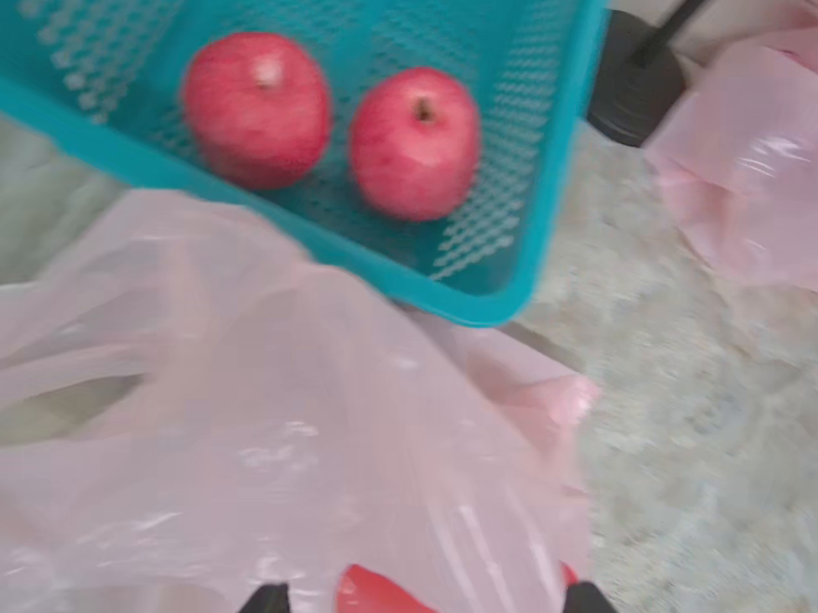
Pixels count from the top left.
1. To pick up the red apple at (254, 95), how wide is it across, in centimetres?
7.0 centimetres
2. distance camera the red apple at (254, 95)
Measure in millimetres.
274 millimetres
